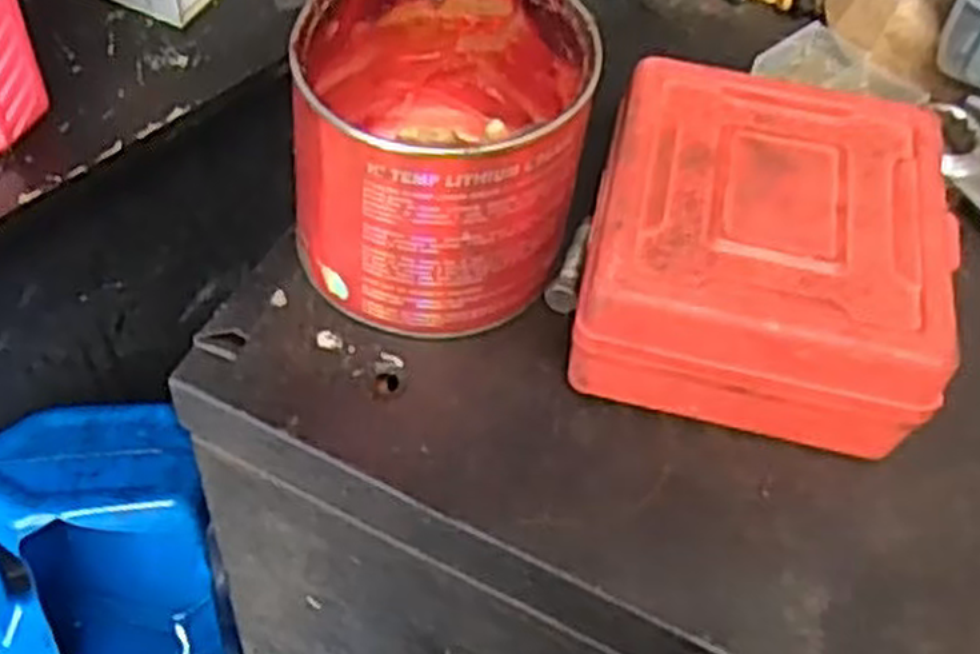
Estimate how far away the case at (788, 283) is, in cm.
37.0
